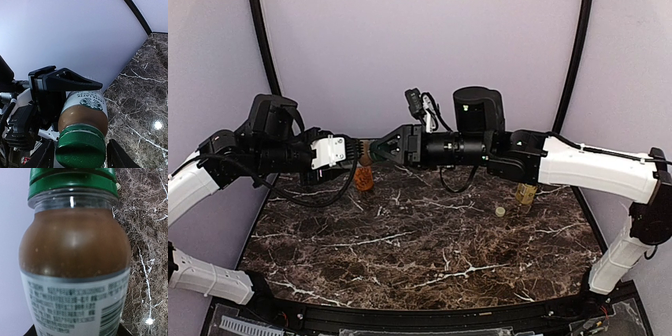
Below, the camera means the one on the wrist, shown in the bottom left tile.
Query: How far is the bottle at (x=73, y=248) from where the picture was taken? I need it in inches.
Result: 1.7
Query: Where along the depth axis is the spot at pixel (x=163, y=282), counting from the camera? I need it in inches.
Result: 11.2
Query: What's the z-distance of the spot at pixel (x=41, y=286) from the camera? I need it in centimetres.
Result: 4.4
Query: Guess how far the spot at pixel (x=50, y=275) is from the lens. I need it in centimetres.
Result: 4.2
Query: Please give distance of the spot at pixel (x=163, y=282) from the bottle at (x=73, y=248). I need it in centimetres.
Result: 34.5
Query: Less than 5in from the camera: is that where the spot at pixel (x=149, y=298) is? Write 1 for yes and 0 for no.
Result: 0
